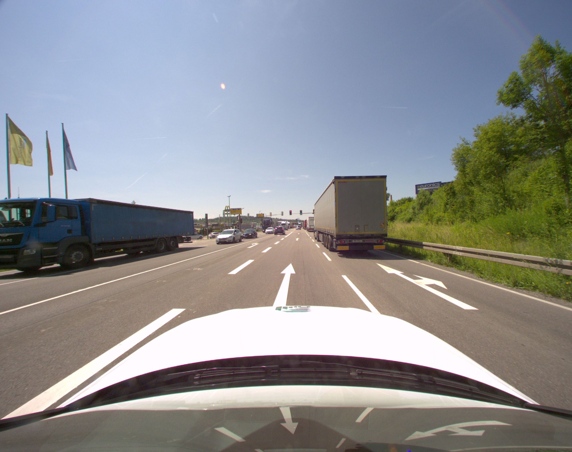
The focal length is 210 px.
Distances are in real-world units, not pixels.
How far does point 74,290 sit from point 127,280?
112cm

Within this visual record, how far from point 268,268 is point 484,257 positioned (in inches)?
268

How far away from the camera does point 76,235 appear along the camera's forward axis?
940 centimetres

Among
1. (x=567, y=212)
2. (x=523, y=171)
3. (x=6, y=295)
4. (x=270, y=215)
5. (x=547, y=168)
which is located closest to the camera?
(x=6, y=295)

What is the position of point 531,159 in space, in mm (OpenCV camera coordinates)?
(22843, -6095, 20229)

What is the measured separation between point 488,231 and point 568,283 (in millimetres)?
10424

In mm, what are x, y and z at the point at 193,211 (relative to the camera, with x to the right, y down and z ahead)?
(-8678, -1152, 19300)

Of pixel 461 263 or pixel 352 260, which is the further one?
pixel 352 260

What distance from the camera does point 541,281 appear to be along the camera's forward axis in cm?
474

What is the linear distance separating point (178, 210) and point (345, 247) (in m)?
13.6

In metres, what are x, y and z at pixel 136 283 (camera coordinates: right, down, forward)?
(-4.15, 1.56, 5.79)

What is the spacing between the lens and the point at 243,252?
12941 mm

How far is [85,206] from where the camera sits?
32.6 ft

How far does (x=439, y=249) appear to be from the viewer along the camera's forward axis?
8.65m

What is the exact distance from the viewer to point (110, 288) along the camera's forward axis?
217 inches

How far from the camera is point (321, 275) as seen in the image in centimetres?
673

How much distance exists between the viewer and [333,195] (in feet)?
35.0

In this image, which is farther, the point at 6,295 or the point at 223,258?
the point at 223,258

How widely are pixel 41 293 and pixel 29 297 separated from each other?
27cm

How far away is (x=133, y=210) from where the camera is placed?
40.9 ft

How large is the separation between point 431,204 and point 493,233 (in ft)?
104

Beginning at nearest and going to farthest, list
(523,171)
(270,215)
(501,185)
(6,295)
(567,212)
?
(6,295), (567,212), (501,185), (523,171), (270,215)

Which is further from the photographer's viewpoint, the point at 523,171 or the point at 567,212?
the point at 523,171
